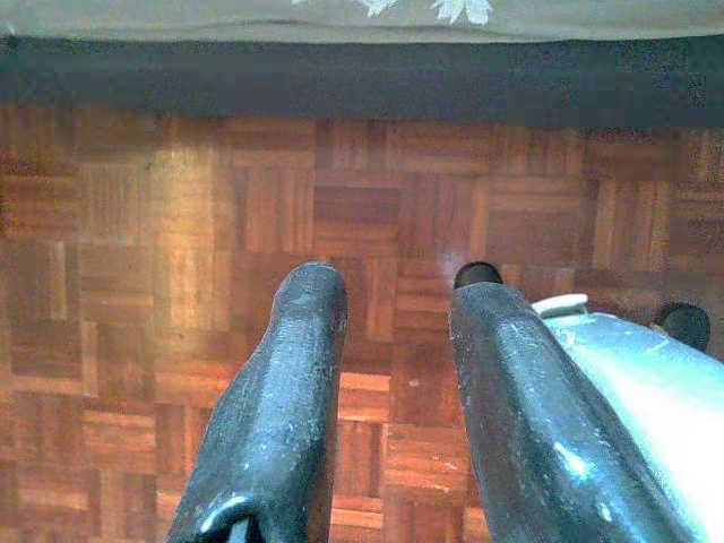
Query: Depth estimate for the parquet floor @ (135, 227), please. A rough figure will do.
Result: 71 centimetres
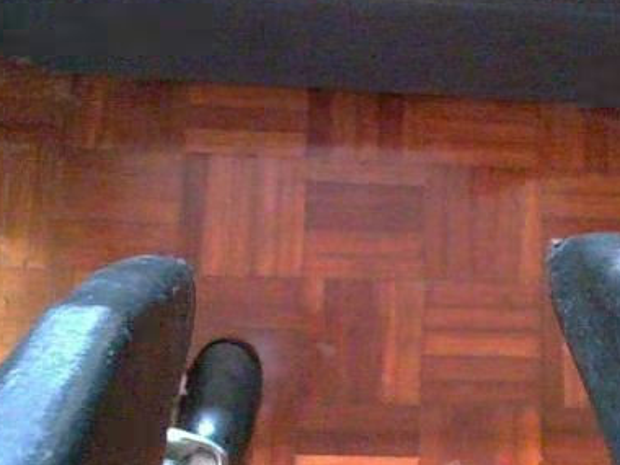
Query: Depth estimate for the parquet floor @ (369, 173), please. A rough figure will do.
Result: 70 centimetres
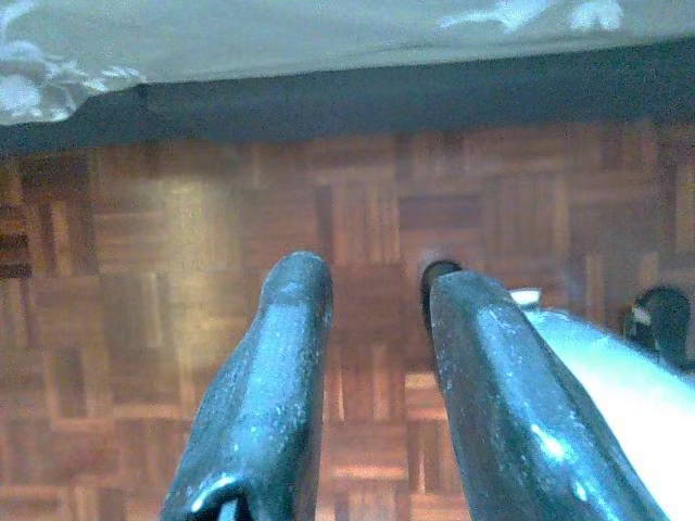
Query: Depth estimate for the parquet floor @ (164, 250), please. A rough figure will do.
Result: 74 centimetres
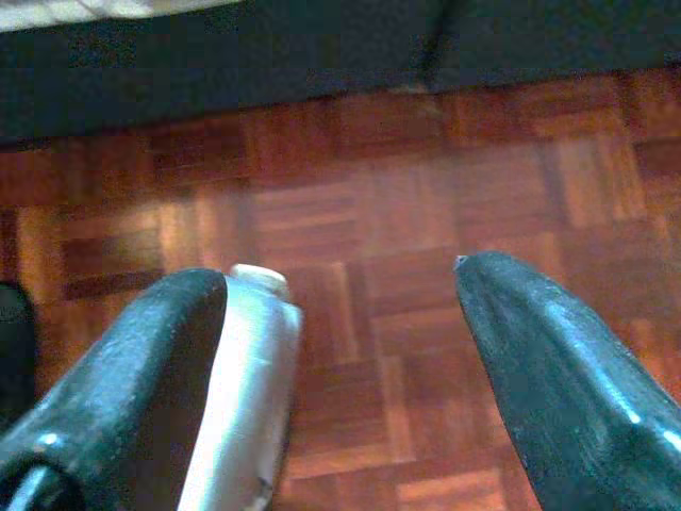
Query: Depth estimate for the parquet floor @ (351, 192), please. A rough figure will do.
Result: 58 centimetres
